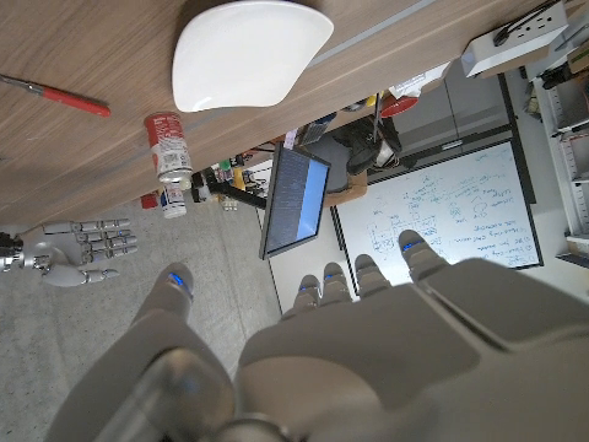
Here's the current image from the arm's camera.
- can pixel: <166, 145>
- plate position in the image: <248, 52>
